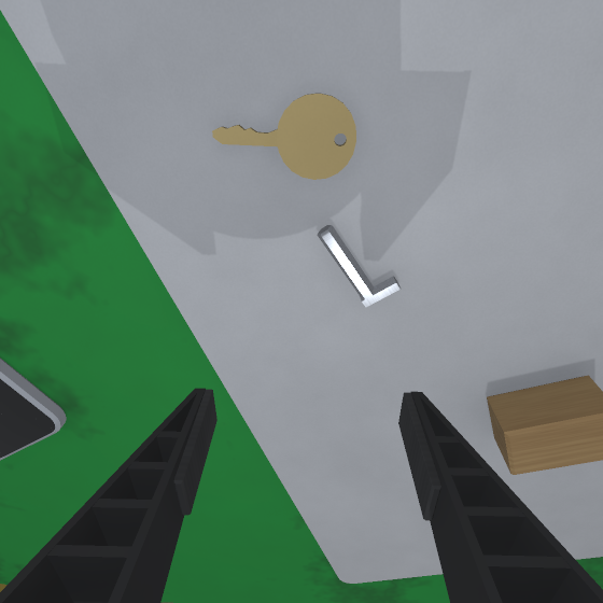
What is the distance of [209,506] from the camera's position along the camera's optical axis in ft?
0.809

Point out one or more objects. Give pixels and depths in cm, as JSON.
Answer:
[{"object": "hex key", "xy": [354, 269], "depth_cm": 14.7}, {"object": "block", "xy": [549, 424], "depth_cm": 16.0}]

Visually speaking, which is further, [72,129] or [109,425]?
[109,425]

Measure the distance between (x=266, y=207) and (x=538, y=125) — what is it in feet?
0.307

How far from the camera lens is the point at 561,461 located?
0.554ft

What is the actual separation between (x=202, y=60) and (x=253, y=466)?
7.87 inches

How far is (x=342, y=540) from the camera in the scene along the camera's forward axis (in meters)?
0.253

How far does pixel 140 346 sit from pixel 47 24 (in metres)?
0.124

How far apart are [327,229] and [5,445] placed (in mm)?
215

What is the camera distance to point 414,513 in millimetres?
234

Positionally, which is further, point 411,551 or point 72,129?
point 411,551

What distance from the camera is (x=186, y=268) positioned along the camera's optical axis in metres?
0.157

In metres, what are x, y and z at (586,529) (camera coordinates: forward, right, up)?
(0.232, 0.172, -0.137)

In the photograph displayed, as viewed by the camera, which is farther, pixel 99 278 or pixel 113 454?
pixel 113 454

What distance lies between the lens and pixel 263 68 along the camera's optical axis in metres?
0.120

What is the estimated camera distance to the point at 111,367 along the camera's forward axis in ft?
0.626

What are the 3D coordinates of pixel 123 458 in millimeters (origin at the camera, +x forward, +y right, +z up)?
(226, -105, -92)

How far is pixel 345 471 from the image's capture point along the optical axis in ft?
0.712
